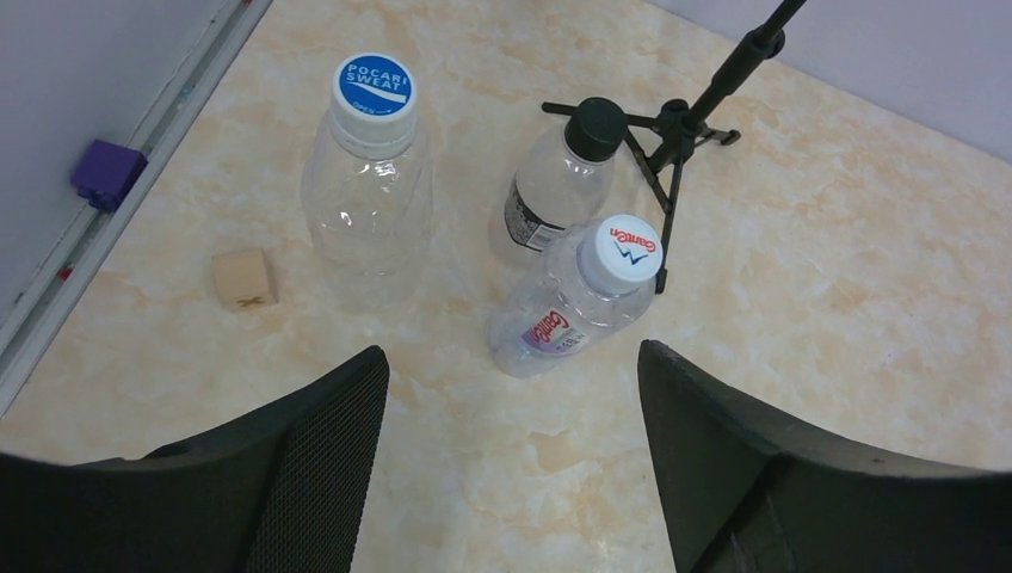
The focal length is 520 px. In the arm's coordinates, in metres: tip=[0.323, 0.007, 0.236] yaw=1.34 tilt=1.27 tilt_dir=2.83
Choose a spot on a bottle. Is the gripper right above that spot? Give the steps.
Bottle: pixel (581, 295)
Spot straight below the gripper: (435, 435)
Gap right in the image ≈ 0.046 m
Gap up in the image ≈ 0.046 m
Image right, in the arm's axes = (cos(yaw), sin(yaw)) = (cos(1.34), sin(1.34)) = (0.229, 0.973)
Image up, in the arm's axes = (-sin(yaw), cos(yaw)) = (-0.973, 0.229)
Move = gap right × image right + gap up × image up = 0.046 × (0.229, 0.973) + 0.046 × (-0.973, 0.229) = (-0.034, 0.055) m
Goal = tip + move = (0.323, 0.007) + (-0.034, 0.055) = (0.289, 0.062) m
Length of the move = √((-0.034)² + 0.055²) = 0.065 m
Lined up (within 0.02 m)? 0.065 ≥ 0.02, so no
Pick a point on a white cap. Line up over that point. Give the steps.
White cap: pixel (374, 92)
Spot straight below the gripper: (435, 435)
Gap right in the image ≈ -0.049 m
Gap up in the image ≈ 0.090 m
Image right, in the arm's axes = (cos(yaw), sin(yaw)) = (cos(1.34), sin(1.34)) = (0.229, 0.973)
Image up, in the arm's axes = (-sin(yaw), cos(yaw)) = (-0.973, 0.229)
Move = gap right × image right + gap up × image up = -0.049 × (0.229, 0.973) + 0.090 × (-0.973, 0.229) = (-0.099, -0.027) m
Goal = tip + move = (0.323, 0.007) + (-0.099, -0.027) = (0.224, -0.020) m
Length of the move = √((-0.099)² + (-0.027)²) = 0.103 m
Lined up to begin with (within 0.02 m)? 0.103 ≥ 0.02, so no
